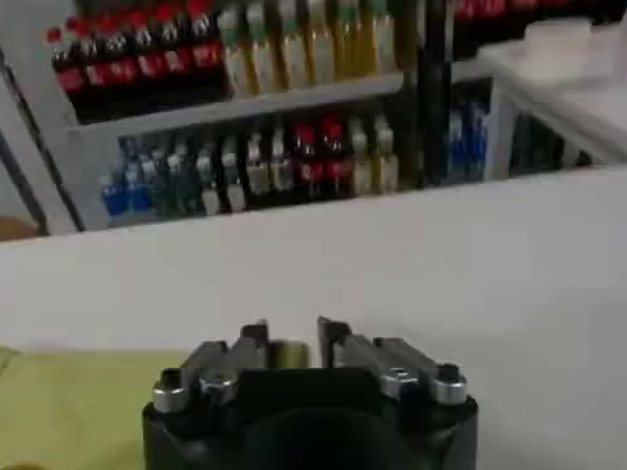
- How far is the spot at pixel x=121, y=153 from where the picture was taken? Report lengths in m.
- 1.329 meters.
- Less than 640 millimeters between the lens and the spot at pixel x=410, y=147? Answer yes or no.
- No.
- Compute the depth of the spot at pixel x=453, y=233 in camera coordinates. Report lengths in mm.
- 354 millimeters.
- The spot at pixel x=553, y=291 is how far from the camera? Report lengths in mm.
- 285 millimeters.
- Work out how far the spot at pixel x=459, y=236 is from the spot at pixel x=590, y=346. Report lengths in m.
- 0.128 meters.
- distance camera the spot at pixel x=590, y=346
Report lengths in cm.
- 24.4 centimeters.
